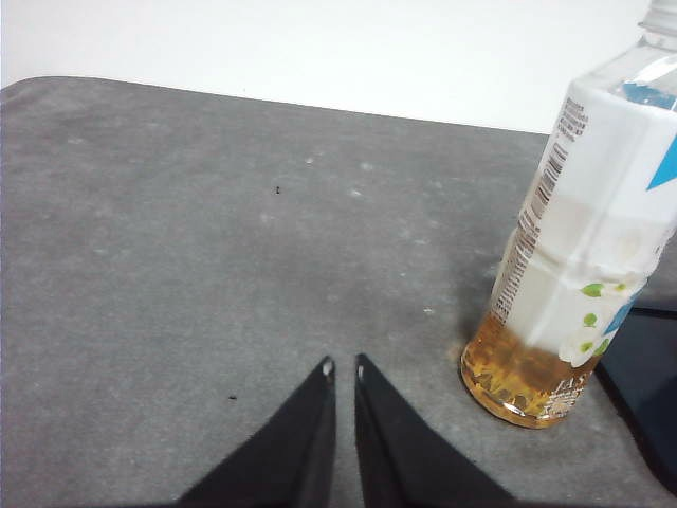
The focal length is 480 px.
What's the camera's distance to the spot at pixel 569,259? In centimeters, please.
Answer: about 20.5 cm
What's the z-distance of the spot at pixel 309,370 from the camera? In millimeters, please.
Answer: about 275 mm
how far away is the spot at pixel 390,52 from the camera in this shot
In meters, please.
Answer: about 0.654 m
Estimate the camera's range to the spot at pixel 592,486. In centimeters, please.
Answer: about 23.8 cm
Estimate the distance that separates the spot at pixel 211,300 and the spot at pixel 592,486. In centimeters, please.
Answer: about 23.9 cm
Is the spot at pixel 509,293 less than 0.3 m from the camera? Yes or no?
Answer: yes
